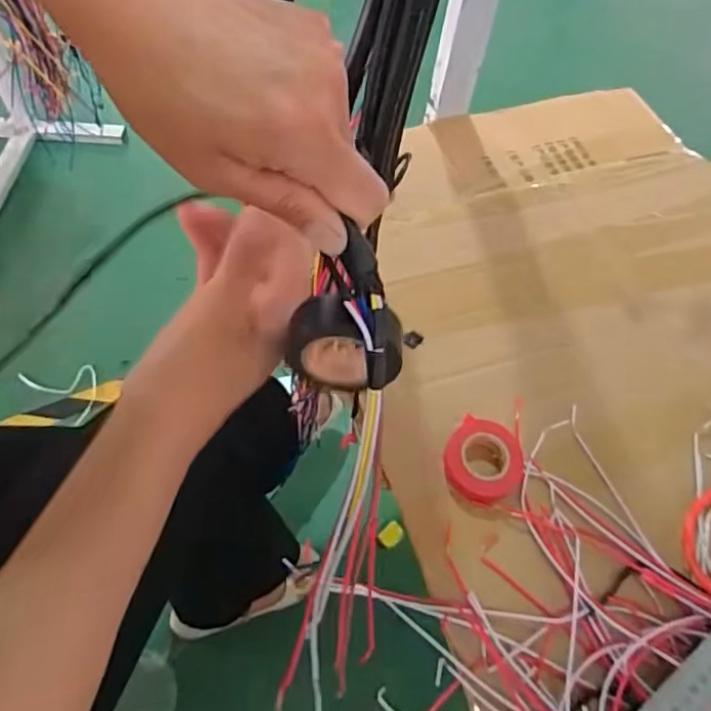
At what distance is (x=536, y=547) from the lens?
474 mm

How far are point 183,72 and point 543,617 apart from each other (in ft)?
1.35

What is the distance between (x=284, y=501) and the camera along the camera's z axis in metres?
1.08

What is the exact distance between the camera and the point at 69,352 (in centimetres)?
121.4

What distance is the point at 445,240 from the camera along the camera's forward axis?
0.60 meters

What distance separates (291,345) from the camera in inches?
11.07

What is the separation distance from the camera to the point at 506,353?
55.0 cm

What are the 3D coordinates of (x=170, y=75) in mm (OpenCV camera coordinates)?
(-61, -93, 189)

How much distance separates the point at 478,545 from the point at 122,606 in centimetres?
25.3

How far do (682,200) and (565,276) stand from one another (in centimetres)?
18.7

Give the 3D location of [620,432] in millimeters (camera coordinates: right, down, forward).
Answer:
(224, 61, 528)

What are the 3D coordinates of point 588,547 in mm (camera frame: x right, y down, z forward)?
(172, 137, 473)

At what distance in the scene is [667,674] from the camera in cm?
43.0

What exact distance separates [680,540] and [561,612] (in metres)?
0.11

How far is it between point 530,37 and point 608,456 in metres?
2.00

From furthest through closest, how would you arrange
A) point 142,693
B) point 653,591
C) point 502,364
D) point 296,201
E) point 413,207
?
point 142,693 → point 413,207 → point 502,364 → point 653,591 → point 296,201

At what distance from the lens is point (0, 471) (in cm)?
57.2

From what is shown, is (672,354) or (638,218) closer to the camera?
(672,354)

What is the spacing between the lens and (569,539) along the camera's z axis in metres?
0.47

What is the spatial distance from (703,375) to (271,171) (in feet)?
1.57

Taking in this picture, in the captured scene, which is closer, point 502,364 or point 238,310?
point 238,310

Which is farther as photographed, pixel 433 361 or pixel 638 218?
pixel 638 218

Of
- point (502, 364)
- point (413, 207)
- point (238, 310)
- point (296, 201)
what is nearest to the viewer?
point (296, 201)
